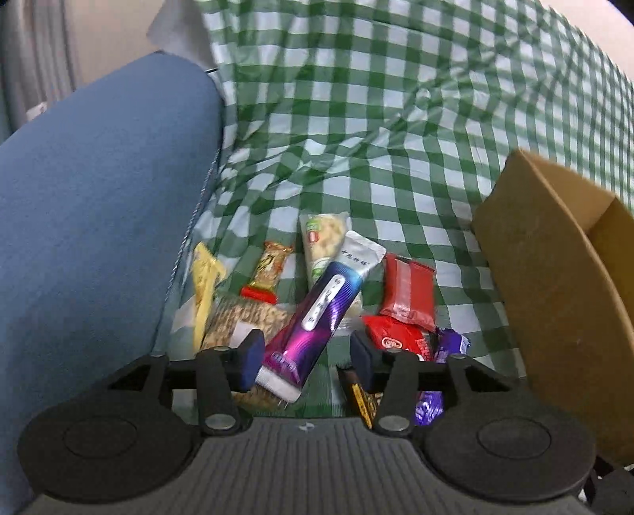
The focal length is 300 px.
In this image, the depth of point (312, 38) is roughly 34.8 cm.
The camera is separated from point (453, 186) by 38.8 cm.
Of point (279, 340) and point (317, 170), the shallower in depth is point (279, 340).
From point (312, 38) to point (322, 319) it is 40.6 cm.
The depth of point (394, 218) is 34.2 cm.
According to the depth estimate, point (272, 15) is 30.2 cm from the camera.
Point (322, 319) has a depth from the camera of 20.7 cm.
